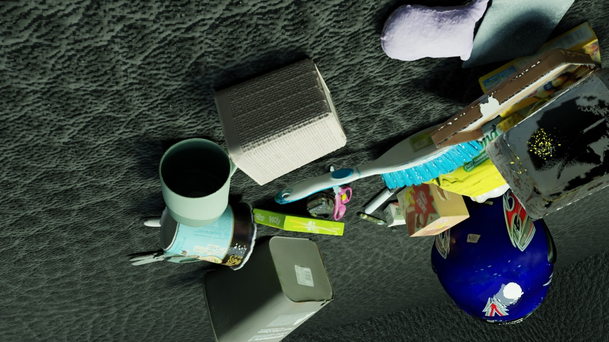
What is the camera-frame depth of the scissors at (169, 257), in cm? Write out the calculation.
Opposite edges: (128, 260), (194, 257)
True size across the line of sight ≈ 12.9 cm
Apparent size = √((194 − 128)² + (260 − 257)²) = 66 px
Focal length ≈ 490 px
Distance from the camera = focal length × true size / apparent size = 490 × 12.9 / 66 = 95.8 cm
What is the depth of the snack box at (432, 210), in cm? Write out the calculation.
Opposite edges: (403, 217), (462, 196)
True size across the line of sight ≈ 11.9 cm
Apparent size = √((462 − 403)² + (217 − 196)²) = 63 px
Distance from the camera = focal length × true size / apparent size = 490 × 11.9 / 63 = 92.6 cm
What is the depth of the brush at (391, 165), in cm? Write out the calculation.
Opposite edges: (275, 199), (481, 146)
True size across the line of sight ≈ 32.5 cm
Apparent size = √((481 − 275)² + (199 − 146)²) = 213 px
Distance from the camera = focal length × true size / apparent size = 490 × 32.5 / 213 = 74.8 cm
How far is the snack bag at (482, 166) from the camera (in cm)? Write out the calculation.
Opposite edges: (440, 187), (550, 97)
True size across the line of sight ≈ 24.0 cm
Apparent size = √((550 − 440)² + (187 − 97)²) = 142 px
Distance from the camera = focal length × true size / apparent size = 490 × 24.0 / 142 = 82.8 cm
